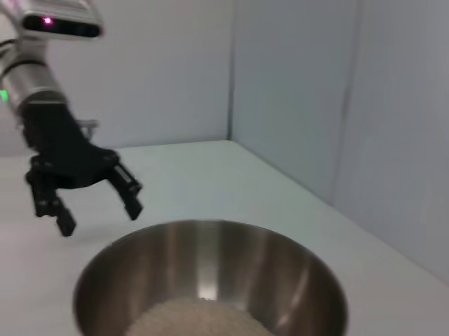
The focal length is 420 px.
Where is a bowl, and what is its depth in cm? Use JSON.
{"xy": [211, 269], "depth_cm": 47.2}
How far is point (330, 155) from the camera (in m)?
0.70
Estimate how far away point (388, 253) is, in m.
0.59
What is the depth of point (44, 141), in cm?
41.8
